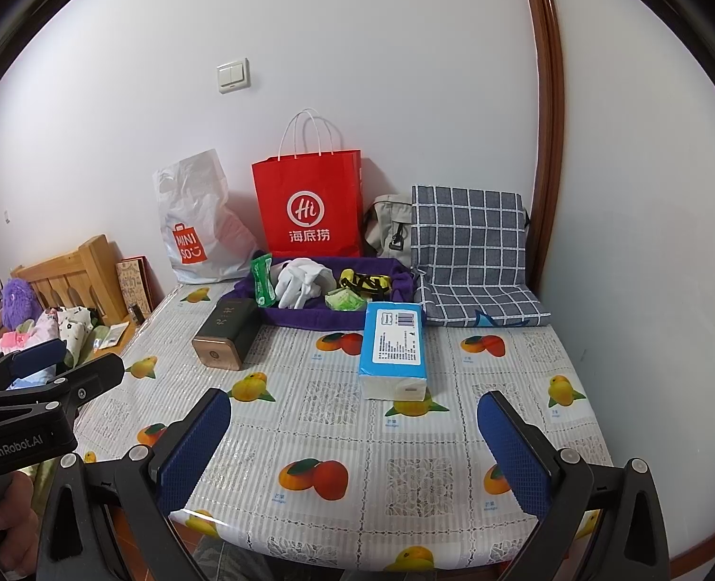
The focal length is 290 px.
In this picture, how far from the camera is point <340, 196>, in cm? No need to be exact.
61
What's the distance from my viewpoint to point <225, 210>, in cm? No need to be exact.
62
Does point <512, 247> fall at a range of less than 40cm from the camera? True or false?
False.
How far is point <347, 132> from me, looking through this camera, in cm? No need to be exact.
64
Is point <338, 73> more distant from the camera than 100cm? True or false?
False.
